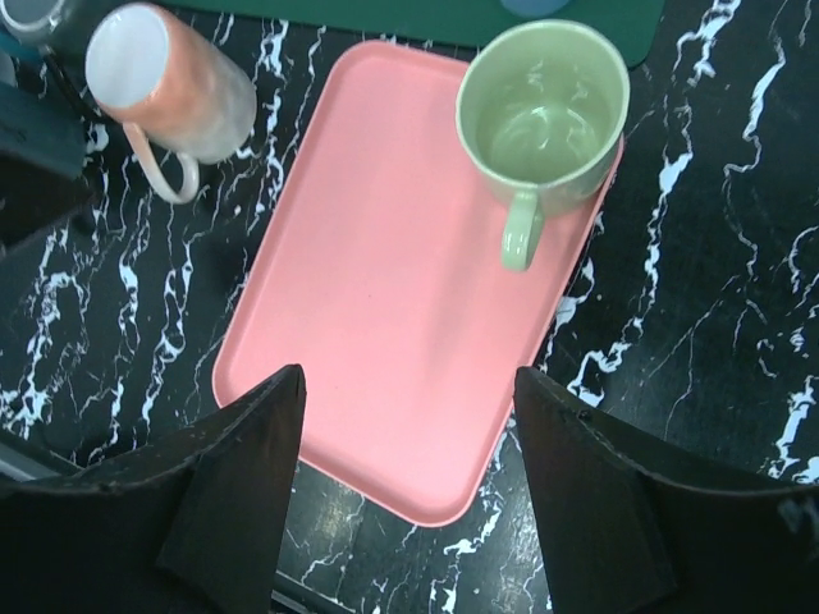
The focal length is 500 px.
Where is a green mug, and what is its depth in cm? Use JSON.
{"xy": [541, 108], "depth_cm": 32.4}
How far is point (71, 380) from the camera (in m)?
0.447
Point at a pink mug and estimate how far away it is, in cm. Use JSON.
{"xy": [174, 92], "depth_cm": 33.5}
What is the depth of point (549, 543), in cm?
11.2
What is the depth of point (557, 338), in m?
0.331
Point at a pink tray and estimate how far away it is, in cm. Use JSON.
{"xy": [379, 288], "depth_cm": 36.6}
